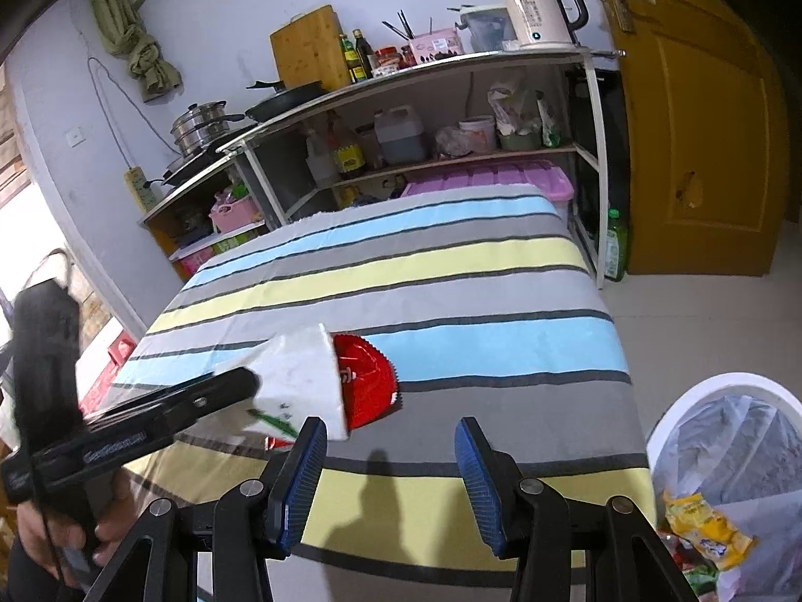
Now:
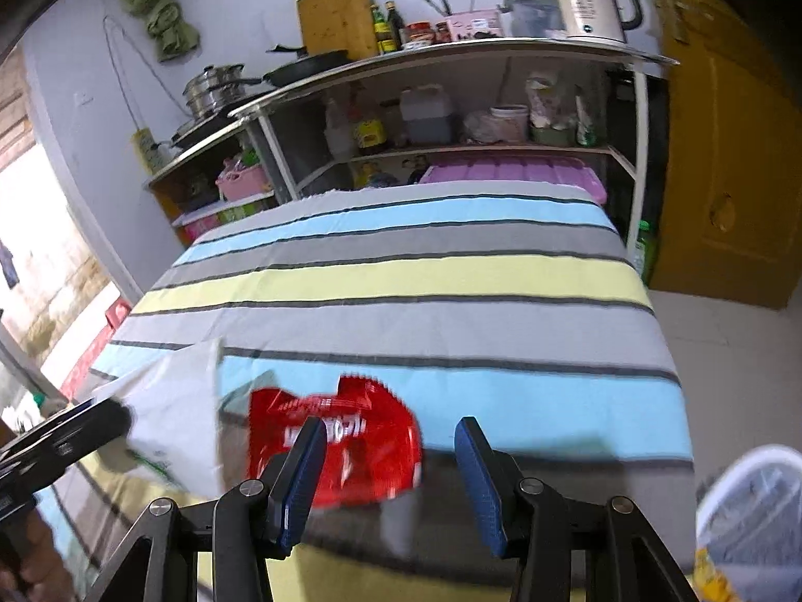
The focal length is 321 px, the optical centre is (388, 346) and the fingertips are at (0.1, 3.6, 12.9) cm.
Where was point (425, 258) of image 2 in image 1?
[397, 257]
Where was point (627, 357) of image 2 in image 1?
[559, 304]
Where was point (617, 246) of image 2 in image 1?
[556, 227]
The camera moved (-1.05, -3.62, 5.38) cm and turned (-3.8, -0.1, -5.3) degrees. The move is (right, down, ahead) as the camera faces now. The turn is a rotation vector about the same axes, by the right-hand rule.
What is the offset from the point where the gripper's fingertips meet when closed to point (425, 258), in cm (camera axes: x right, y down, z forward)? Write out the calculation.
Same point in image 1: (397, 257)
Lens distortion: small
Without the rotation = (397, 257) rotated by (3.8, 0.1, 5.3) degrees = (407, 235)
Shift in y = 235 - 258 = -23 px
Pixels from centre = 235 - 346 = -111 px
Depth = (focal length * move down - pixels from centre * move ahead) / shift = (321 * (-3.62) - (-111) * 5.38) / (-23) = (-1162.02 - (-597.18)) / (-23) = -564.84 / (-23) = 24.6 cm
Right of the camera ≈ 2.9 cm
Down from the camera ≈ -6.9 cm
From the fingertips = (right, down, depth) - fingertips = (2.9, -6.9, 24.6) - (0.1, 3.6, 12.9) = (2.8, -10.5, 11.7) cm
If I closed now, would that point be between the fingertips? no
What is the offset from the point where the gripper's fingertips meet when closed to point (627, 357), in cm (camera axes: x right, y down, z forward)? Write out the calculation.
Same point in image 1: (559, 304)
Lens distortion: too large to triangulate
Depth ≈ 13.7 cm
Right of the camera ≈ 12.9 cm
Down from the camera ≈ 0.6 cm
From the fingertips = (right, down, depth) - fingertips = (12.9, 0.6, 13.7) - (0.1, 3.6, 12.9) = (12.8, -3.0, 0.8) cm
If I closed now, would that point be between the fingertips? no
